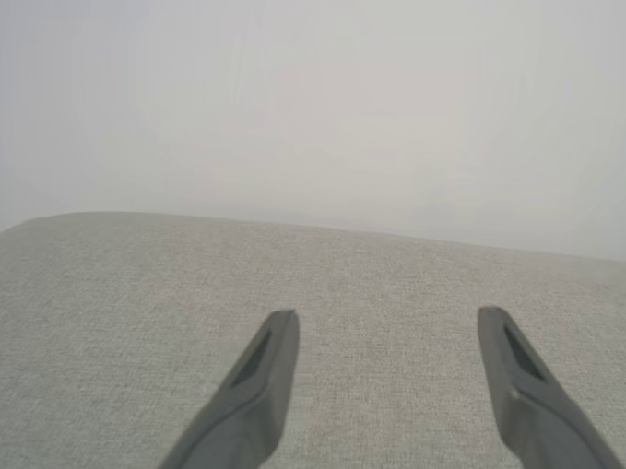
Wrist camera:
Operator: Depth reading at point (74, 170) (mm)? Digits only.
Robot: 688
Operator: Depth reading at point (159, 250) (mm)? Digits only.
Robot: 435
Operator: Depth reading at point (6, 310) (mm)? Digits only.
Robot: 352
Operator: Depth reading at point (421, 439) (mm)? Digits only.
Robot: 235
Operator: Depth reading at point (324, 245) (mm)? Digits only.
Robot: 443
